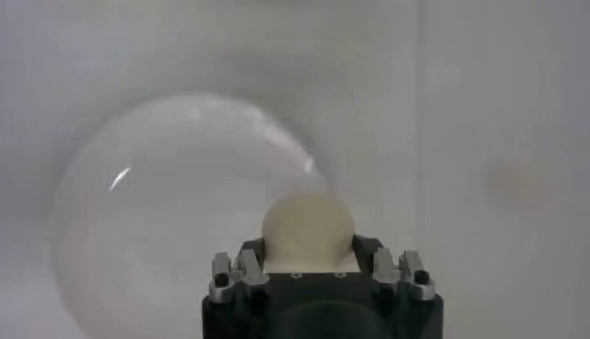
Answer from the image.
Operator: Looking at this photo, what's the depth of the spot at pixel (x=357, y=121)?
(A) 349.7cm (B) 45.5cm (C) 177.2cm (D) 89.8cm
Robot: B
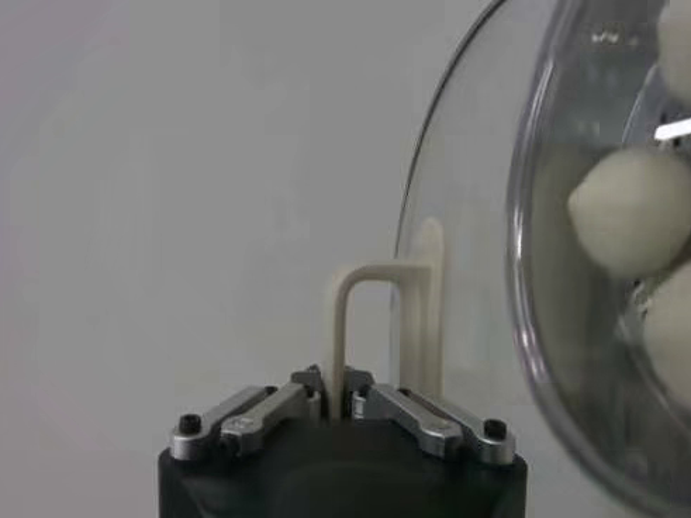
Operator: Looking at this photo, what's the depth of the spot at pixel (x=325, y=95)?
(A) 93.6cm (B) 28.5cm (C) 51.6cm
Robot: C
